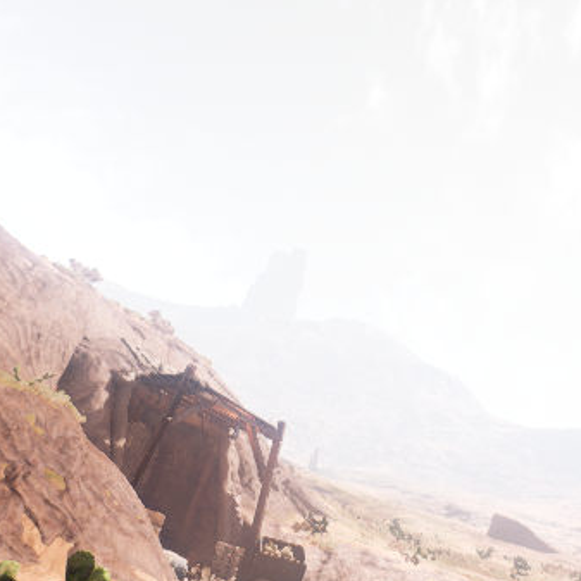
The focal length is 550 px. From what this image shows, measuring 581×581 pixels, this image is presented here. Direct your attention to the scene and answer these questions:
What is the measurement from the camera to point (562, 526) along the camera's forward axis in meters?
71.6

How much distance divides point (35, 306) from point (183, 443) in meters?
7.63

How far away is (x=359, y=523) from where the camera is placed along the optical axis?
26002 mm

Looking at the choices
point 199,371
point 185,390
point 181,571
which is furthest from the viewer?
point 199,371

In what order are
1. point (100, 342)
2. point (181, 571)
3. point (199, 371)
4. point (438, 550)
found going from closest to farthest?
point (181, 571) → point (100, 342) → point (199, 371) → point (438, 550)

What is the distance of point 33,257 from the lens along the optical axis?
66.7 feet

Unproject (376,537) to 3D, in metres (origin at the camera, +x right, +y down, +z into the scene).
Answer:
(3.96, 10.24, 24.77)

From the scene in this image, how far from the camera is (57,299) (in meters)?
18.6

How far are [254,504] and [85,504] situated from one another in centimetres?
1284

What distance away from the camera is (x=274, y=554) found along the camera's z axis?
709 inches

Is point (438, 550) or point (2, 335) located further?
point (438, 550)

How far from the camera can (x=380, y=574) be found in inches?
725

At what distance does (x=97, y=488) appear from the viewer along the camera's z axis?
10228mm

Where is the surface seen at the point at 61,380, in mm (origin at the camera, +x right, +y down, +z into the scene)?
(-6147, 2302, 17205)

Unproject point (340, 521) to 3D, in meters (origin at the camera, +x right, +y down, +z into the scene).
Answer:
(2.41, 9.44, 24.60)

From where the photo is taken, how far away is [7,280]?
58.2 feet

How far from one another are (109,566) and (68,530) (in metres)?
0.77

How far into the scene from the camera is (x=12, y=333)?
1592 centimetres

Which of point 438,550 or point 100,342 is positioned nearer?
point 100,342

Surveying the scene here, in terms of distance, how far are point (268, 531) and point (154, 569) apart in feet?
38.9

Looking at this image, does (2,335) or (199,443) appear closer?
(2,335)

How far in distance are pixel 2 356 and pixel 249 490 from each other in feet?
34.9

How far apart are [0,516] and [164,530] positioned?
45.6 ft
